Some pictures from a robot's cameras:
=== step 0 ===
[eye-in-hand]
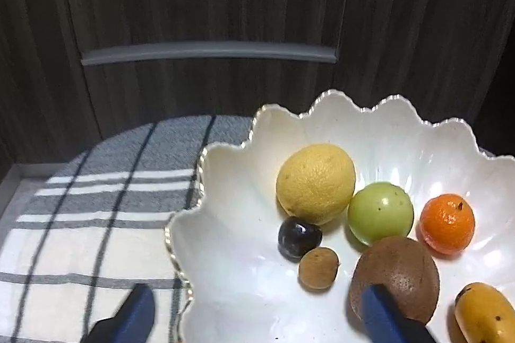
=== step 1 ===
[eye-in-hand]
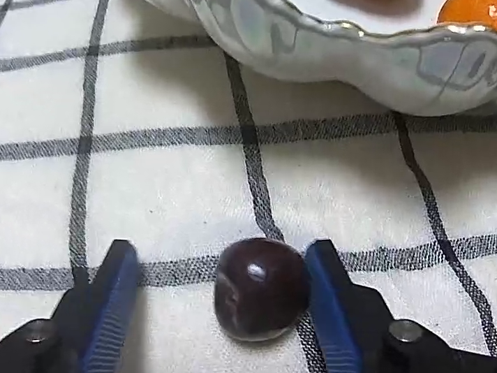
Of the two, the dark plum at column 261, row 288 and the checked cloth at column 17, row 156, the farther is the checked cloth.
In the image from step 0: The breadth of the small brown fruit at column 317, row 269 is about 25 millimeters.
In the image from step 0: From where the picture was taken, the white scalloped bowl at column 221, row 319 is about 164 millimeters away.
